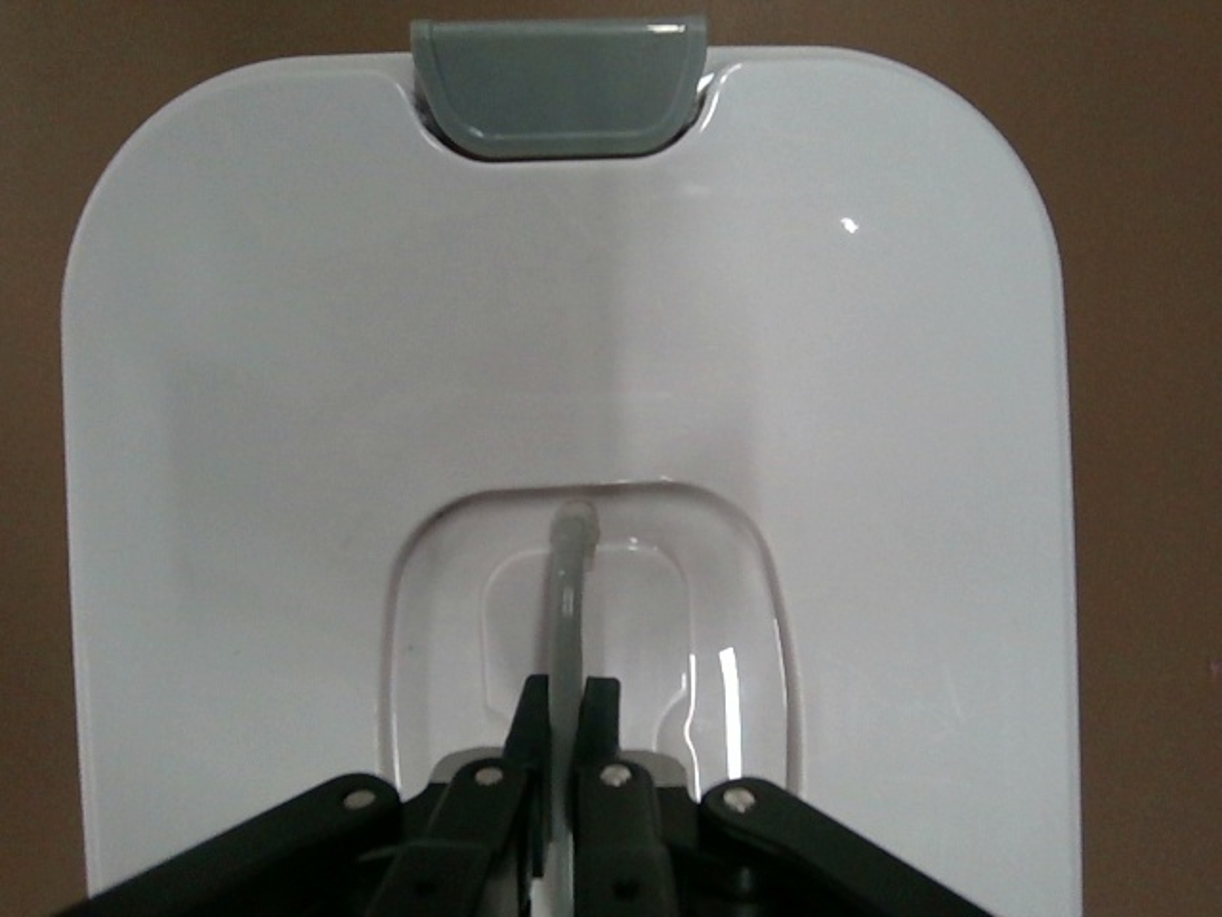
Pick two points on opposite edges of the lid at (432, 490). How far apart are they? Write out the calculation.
Real size ≈ 22.7 cm
Endpoints: (67, 497), (1069, 479)
Size in pixels = sqrt((1069 - 67)^2 + (497 - 479)^2) = 1002 px
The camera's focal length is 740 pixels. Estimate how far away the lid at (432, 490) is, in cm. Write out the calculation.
Distance from the camera = focal length * real size / size in pixels = 740 * 22.7 / 1002 = 16.8 cm
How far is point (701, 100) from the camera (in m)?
0.16
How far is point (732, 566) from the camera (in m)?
0.17
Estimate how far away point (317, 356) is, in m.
0.16
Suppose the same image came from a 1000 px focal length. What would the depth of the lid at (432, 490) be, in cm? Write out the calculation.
Distance from the camera = focal length * real size / size in pixels = 1000 * 22.7 / 1002 = 22.7 cm
